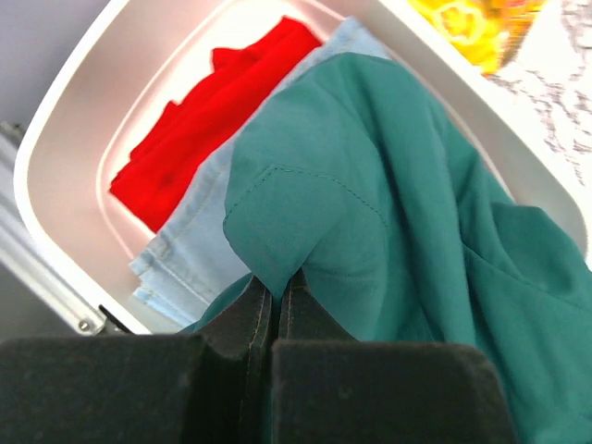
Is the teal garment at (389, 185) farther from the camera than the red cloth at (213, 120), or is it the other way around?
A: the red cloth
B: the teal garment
A
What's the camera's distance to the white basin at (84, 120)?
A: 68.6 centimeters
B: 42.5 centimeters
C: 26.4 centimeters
C
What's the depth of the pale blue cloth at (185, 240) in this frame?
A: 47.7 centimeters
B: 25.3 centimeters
B
